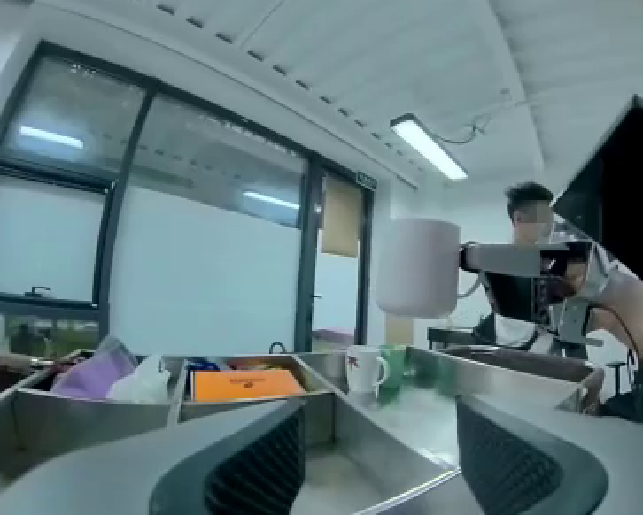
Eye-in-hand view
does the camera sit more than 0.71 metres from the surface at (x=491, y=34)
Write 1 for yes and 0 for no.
1

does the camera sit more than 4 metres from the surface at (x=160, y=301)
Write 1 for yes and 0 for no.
0

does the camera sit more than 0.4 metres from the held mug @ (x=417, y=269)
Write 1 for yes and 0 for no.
0

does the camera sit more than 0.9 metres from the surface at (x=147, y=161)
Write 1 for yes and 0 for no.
1

